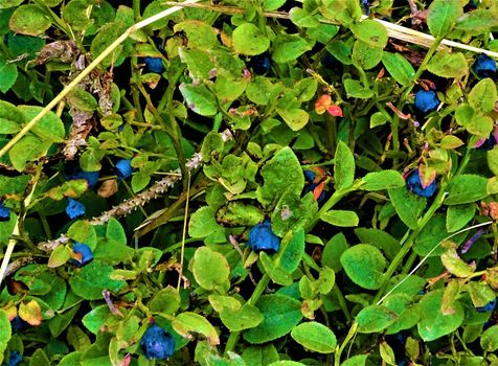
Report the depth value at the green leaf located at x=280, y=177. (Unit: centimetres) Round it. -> 29
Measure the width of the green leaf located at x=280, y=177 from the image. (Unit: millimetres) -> 14
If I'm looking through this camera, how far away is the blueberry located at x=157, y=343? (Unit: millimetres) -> 289
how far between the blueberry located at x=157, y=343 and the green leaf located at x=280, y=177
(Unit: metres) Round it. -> 0.05
